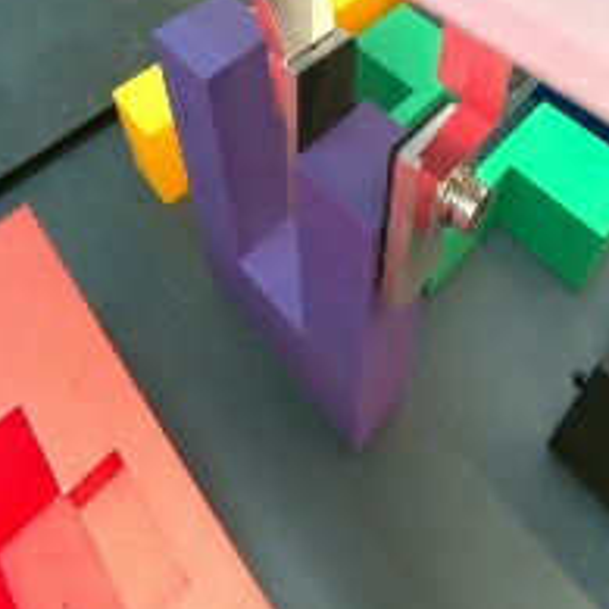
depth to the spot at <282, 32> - 5.1 inches
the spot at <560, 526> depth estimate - 7.2 inches
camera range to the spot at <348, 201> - 5.2 inches
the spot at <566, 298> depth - 9.2 inches
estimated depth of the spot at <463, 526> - 7.3 inches
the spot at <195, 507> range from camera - 5.5 inches
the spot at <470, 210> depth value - 4.3 inches
